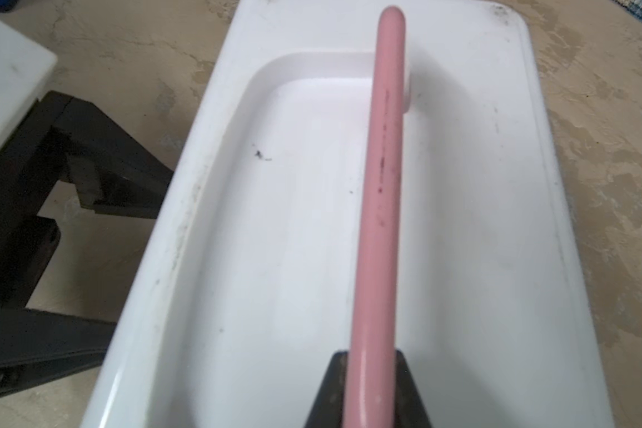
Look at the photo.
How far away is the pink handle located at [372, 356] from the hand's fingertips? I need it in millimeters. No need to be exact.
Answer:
30
